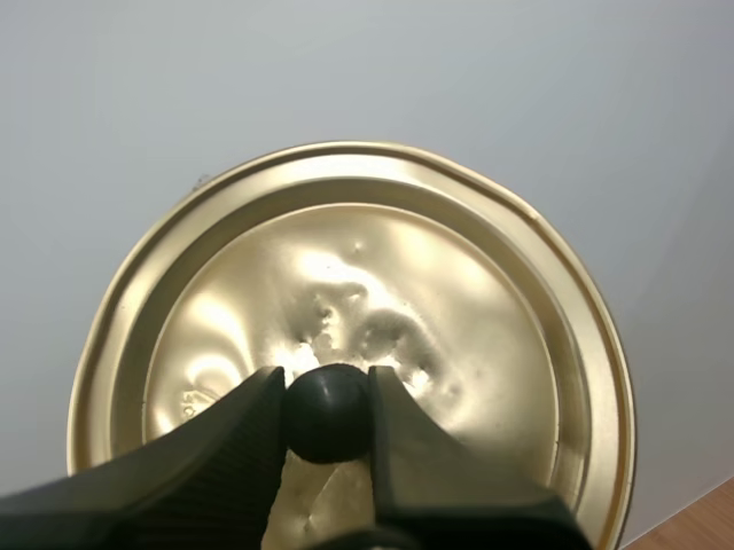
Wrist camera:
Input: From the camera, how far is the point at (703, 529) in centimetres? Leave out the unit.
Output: 51.3
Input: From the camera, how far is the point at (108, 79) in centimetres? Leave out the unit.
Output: 29.5
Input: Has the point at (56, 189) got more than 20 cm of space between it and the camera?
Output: Yep.
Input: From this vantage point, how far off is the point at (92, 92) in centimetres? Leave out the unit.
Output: 29.5
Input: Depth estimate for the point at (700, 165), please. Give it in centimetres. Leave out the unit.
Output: 40.1
